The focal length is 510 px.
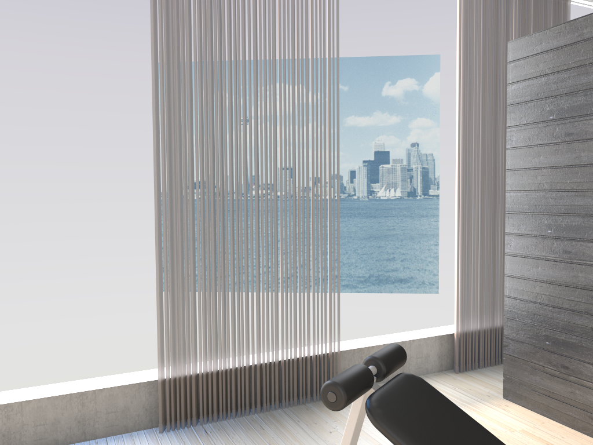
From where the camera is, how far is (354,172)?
3209cm

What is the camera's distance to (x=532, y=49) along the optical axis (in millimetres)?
2878

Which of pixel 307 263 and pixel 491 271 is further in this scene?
pixel 491 271

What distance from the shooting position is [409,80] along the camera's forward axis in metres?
31.5

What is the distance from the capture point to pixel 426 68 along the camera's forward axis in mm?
31392

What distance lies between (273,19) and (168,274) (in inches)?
60.1

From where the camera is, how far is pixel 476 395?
3189 mm

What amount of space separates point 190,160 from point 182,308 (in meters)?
0.79

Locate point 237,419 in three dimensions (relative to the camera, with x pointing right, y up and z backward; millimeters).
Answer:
(-329, -1100, -2873)

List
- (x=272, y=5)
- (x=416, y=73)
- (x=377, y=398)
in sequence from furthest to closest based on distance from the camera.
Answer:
(x=416, y=73), (x=272, y=5), (x=377, y=398)

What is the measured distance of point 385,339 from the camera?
350 cm

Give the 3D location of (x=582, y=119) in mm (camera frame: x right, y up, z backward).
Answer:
(1460, 527, -2618)

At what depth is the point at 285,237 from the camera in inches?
117

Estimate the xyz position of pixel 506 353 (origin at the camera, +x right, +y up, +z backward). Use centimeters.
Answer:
(127, -79, -311)

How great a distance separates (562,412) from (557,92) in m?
1.72

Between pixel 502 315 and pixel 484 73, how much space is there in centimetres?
173

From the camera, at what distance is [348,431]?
156 cm

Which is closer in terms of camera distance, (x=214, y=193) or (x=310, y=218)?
(x=214, y=193)

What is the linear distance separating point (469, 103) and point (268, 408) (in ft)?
7.84

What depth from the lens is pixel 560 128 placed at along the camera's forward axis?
2.73 metres

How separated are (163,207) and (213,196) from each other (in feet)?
0.91

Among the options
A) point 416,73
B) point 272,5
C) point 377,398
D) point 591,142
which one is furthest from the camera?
point 416,73

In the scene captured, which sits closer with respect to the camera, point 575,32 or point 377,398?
point 377,398
